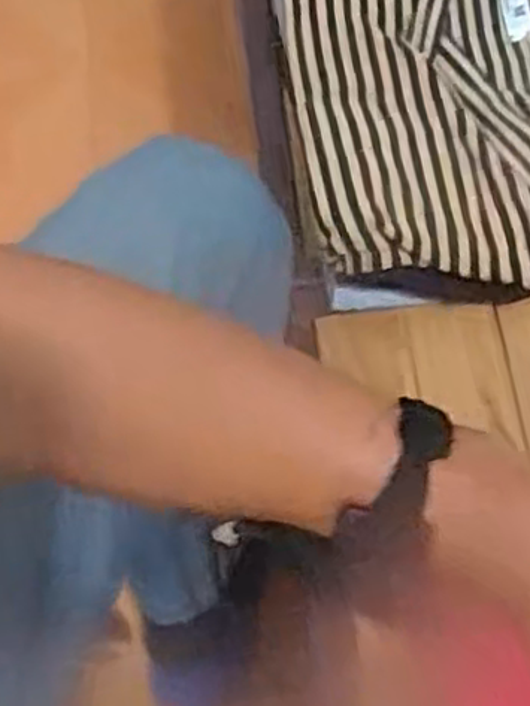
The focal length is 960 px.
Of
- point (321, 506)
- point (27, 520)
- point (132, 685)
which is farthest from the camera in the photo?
point (132, 685)

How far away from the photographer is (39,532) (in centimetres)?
48.1

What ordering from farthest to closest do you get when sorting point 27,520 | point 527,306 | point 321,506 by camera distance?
point 527,306 → point 27,520 → point 321,506

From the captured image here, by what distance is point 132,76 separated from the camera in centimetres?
113.0

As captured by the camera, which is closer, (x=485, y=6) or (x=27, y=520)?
(x=27, y=520)

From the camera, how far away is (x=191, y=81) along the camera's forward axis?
3.652 feet

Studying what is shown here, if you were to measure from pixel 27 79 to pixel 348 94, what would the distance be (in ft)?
2.35

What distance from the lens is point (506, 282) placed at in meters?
0.51

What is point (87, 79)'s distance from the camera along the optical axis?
1.13m

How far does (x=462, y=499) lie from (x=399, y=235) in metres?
0.17

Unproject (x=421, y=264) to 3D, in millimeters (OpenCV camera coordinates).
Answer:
(82, -46, 499)

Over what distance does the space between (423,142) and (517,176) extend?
0.181 ft

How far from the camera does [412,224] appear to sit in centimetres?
50.7

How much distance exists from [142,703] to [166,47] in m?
0.72

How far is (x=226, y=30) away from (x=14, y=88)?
269mm

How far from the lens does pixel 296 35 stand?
57.6 centimetres

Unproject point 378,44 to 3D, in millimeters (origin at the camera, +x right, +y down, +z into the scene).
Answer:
(68, -184, 559)

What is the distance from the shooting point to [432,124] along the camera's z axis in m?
0.53

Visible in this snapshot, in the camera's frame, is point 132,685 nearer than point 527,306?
No

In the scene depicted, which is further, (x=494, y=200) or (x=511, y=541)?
(x=494, y=200)

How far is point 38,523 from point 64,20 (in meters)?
0.87

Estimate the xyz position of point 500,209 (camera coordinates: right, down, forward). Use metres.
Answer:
(0.126, -0.077, 0.507)

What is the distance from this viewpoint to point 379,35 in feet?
1.84
